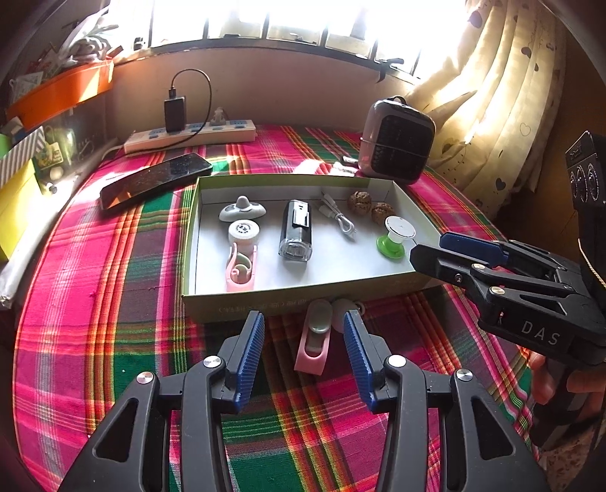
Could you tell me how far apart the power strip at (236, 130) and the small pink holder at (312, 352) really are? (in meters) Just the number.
0.383
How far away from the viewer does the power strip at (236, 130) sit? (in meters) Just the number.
0.360
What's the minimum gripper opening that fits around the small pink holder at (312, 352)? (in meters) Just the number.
0.017
